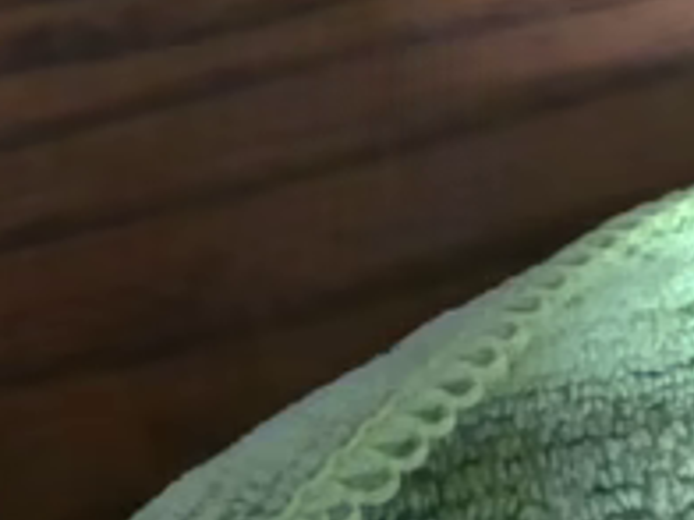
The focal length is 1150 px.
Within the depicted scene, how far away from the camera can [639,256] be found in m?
0.102

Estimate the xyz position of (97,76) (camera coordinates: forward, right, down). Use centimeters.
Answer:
(9.8, -2.2, -1.6)

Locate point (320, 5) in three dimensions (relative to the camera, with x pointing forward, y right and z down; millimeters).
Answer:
(102, -3, -23)

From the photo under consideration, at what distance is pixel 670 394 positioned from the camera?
0.103 meters

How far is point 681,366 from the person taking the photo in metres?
0.103

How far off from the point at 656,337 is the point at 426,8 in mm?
36

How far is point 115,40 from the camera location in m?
0.098

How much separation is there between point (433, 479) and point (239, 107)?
1.42 inches

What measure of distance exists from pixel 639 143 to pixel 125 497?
57 mm

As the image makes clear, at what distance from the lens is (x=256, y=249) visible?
0.100 m

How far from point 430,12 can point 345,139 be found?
0.047 feet

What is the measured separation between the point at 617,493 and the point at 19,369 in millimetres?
52

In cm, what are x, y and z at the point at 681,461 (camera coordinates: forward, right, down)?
(10.3, 2.9, 1.8)

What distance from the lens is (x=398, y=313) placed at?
0.103 m

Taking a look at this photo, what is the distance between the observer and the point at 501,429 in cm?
9.9

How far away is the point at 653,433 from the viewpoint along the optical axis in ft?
0.337

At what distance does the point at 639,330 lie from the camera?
0.102 metres
